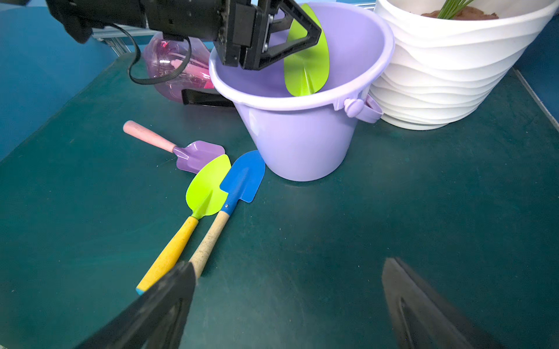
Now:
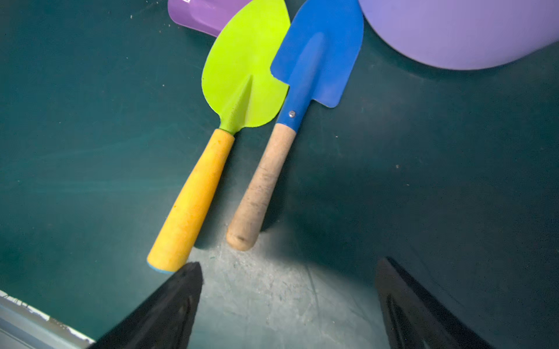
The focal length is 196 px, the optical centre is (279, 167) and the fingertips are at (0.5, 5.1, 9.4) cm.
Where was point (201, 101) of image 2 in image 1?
[184, 204]
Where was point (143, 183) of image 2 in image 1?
[141, 252]
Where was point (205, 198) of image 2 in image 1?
[176, 252]
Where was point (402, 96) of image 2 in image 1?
[282, 194]
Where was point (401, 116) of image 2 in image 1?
[282, 204]
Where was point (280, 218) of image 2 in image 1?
[217, 265]
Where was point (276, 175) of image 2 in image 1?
[215, 236]
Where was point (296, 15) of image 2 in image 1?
[234, 162]
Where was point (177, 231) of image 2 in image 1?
[157, 269]
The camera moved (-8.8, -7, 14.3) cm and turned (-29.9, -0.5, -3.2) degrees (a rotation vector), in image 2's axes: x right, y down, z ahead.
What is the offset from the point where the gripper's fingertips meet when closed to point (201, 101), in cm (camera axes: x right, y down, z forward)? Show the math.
In image 1: (184, 204)
Lens distortion: small, but non-square pixels can throw off triangulation
Depth by eye ≈ 17.8 cm
Right of the camera ≈ -7.1 cm
Down from the camera ≈ -5.6 cm
From the fingertips = (right, down, depth) - fingertips = (-7.1, -5.6, 17.8) - (0.5, 5.1, 9.4) = (-7.6, -10.7, 8.4) cm
Between the fingers? no
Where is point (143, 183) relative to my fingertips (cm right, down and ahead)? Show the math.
In image 1: (141, 252)
Lens distortion: small, but non-square pixels can throw off triangulation
Depth by eye ≈ 17.8 cm
Right of the camera = (x - centre x) · depth / focal length = (143 - 279) · 17.8 / 196 = -12.4 cm
Down from the camera = (y - centre y) · depth / focal length = (183 - 167) · 17.8 / 196 = 1.5 cm
From the fingertips = (right, down, depth) - fingertips = (-12.4, 1.5, 17.8) - (0.5, 5.1, 9.4) = (-12.9, -3.6, 8.4) cm
Between the fingers? no
